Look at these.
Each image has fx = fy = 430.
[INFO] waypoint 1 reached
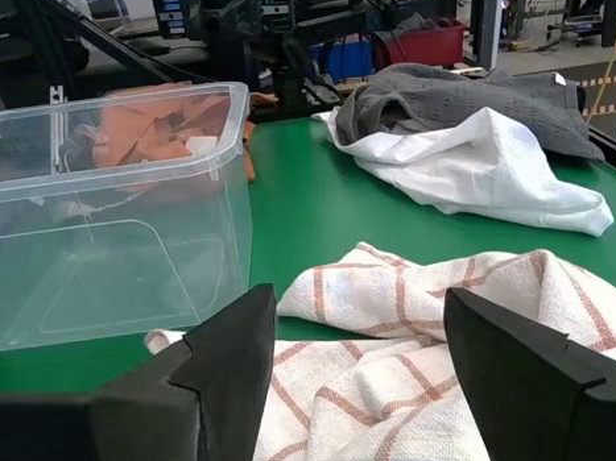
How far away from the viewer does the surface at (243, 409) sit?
0.08 m
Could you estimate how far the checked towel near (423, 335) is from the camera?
0.29 m
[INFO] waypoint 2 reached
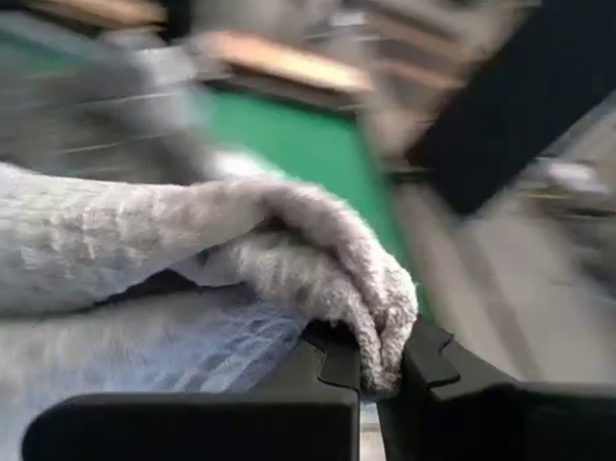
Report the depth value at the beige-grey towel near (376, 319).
0.08 m
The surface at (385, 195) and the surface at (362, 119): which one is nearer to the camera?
the surface at (385, 195)
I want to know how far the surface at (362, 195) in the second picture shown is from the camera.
0.77 m
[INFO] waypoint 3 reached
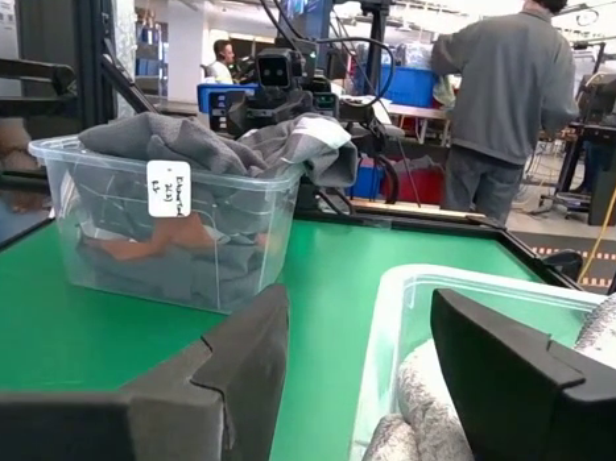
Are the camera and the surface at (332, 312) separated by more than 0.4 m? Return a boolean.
true
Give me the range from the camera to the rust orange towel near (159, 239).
0.42 m
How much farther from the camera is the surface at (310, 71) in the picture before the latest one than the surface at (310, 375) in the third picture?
0.59 m
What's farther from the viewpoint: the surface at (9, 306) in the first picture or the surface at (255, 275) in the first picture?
the surface at (255, 275) in the first picture
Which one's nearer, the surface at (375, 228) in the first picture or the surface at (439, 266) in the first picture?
the surface at (439, 266) in the first picture
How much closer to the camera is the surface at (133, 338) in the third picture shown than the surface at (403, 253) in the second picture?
0.32 m
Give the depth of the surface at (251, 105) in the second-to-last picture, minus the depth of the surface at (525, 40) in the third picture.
-0.83 m
